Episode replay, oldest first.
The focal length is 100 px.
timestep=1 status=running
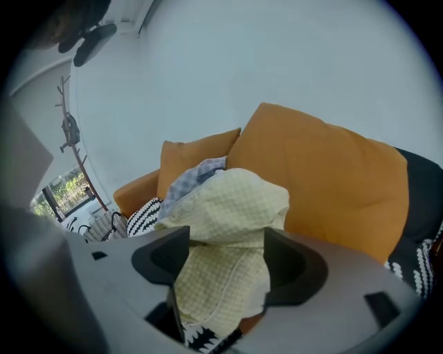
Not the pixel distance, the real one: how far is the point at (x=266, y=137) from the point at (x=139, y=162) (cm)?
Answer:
147.1 cm
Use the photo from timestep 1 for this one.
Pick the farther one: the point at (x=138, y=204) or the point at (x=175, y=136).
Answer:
the point at (x=175, y=136)
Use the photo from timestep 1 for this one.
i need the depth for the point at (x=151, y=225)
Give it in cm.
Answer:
40.0 cm
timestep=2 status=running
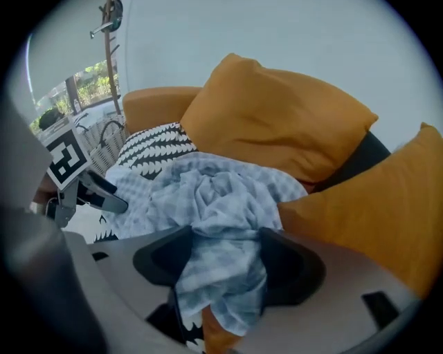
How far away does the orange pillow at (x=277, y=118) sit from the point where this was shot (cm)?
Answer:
16.8 cm
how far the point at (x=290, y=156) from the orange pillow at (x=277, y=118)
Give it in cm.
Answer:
7.7 cm
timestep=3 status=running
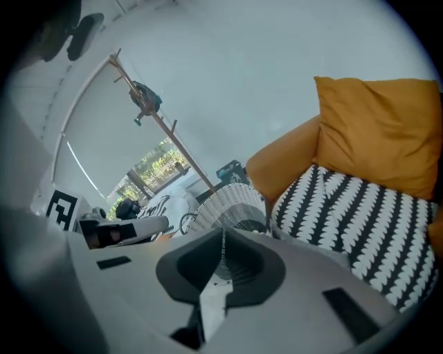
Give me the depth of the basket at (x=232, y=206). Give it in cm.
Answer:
61.1 cm
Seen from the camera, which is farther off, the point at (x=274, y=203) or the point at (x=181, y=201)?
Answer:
the point at (x=181, y=201)
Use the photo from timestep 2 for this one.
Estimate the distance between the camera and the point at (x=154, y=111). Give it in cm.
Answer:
34.1 cm
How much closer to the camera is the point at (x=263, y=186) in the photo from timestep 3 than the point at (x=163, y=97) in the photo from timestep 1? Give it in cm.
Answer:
43.0 cm
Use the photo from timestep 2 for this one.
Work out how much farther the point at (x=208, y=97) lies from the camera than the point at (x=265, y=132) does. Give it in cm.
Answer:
8.3 cm
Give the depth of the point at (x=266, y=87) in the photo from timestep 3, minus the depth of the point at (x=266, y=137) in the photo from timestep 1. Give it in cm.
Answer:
51.0 cm
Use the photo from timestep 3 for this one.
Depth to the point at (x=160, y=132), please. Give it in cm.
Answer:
103.2 cm
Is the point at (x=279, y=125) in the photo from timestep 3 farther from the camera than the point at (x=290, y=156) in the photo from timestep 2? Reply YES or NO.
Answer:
YES
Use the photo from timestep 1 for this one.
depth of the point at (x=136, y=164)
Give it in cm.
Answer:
109.6 cm
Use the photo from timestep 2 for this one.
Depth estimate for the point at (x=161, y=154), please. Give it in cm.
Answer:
28.3 cm
